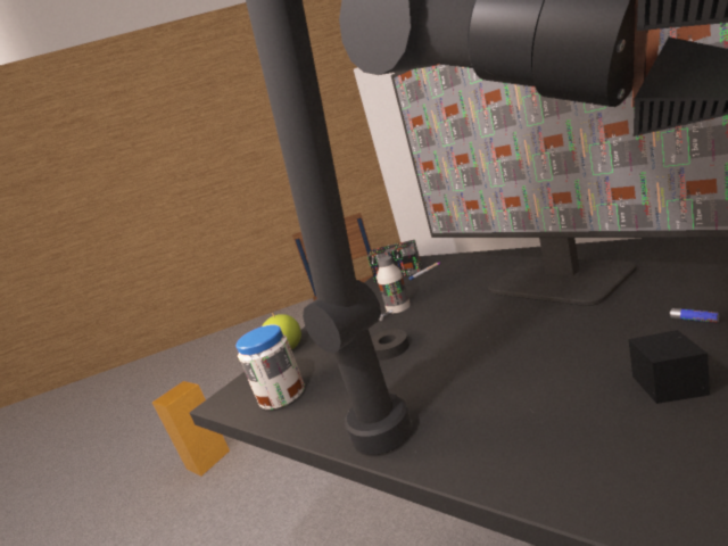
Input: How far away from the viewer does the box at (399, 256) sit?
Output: 1.063m
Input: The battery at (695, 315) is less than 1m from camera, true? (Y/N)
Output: Y
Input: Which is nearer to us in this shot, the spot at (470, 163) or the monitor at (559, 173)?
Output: the monitor at (559, 173)
